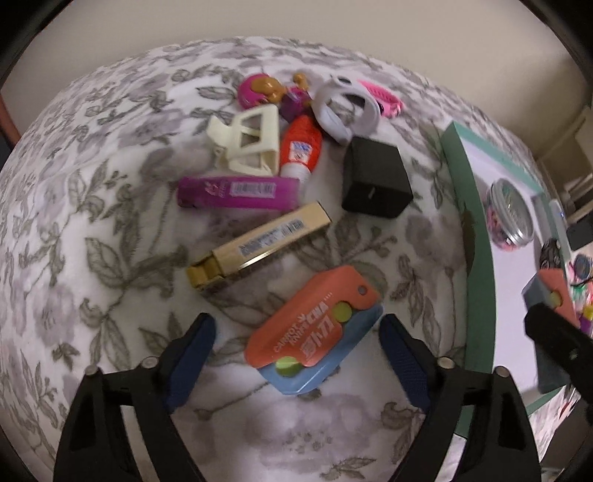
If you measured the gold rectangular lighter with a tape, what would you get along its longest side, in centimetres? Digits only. 8.0
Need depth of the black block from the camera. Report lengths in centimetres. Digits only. 12.6
